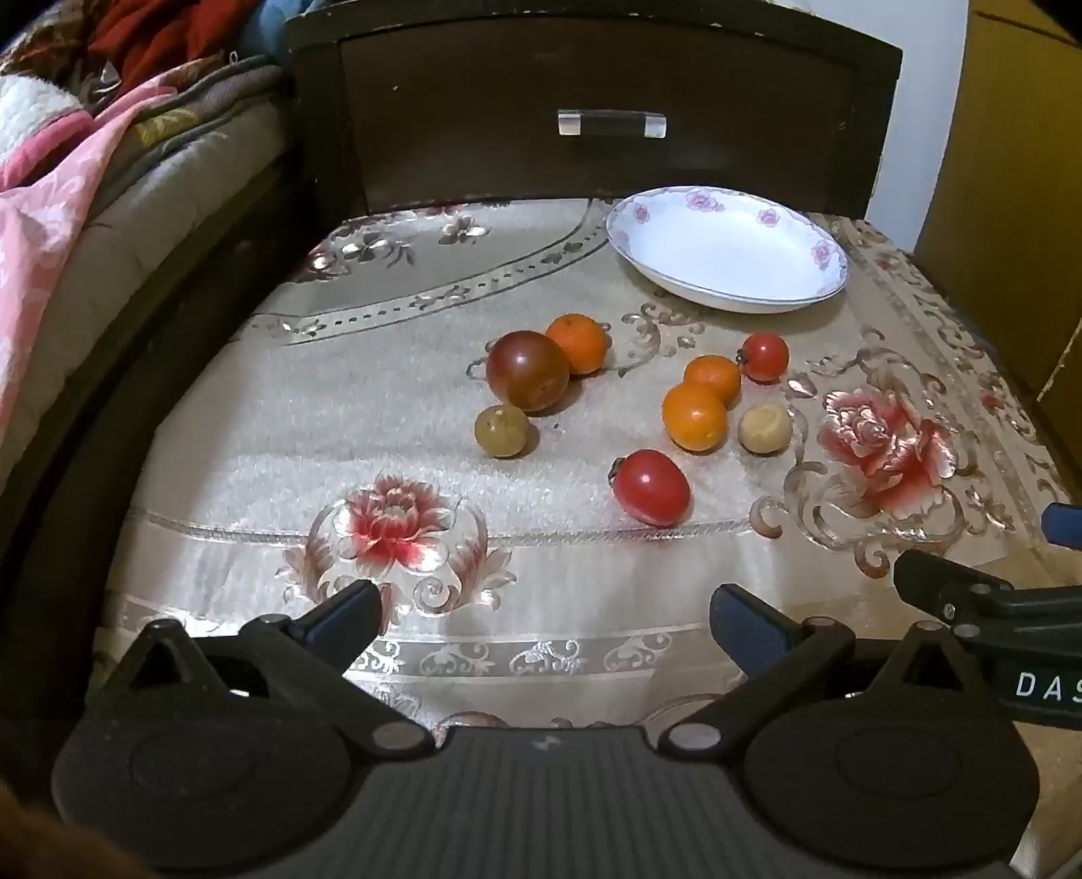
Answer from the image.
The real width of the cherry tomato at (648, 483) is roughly four centimetres.
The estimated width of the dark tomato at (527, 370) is four centimetres.
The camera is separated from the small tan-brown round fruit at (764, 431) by twenty-three centimetres.
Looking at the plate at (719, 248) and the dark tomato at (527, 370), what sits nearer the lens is the dark tomato.
